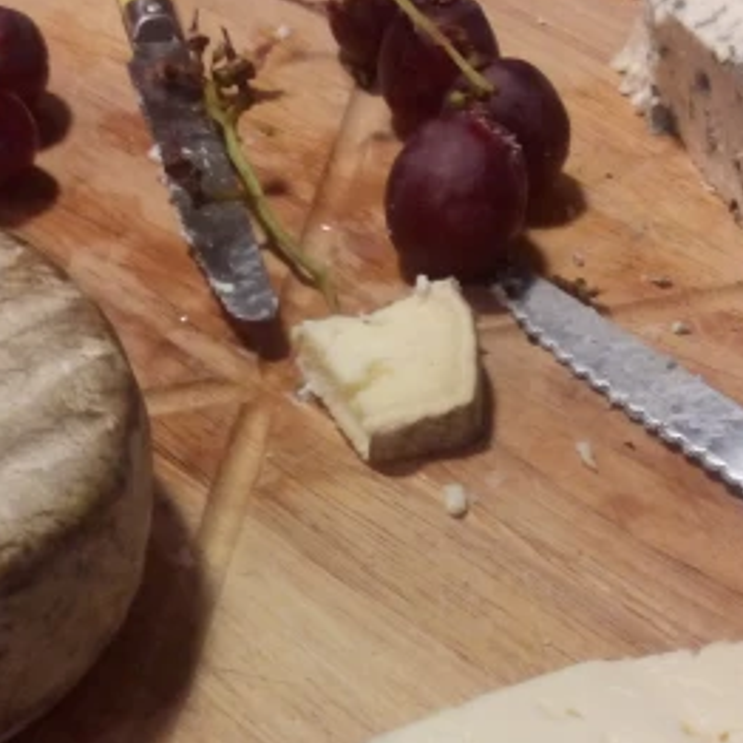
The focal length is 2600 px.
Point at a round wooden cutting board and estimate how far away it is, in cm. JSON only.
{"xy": [231, 716], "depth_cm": 44.1}
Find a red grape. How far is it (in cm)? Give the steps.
Pixel: (455, 197)
Opposite edges: (432, 276), (480, 112)
Span in pixels = √((480 - 432)² + (276 - 112)²) = 171 px
True span ≈ 3.3 cm
Depth = focal length × true span / span in pixels = 2600 × 3.3 / 171 = 50.2 cm
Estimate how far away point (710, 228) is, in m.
0.540
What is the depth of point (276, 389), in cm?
50.0
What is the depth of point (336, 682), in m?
0.447
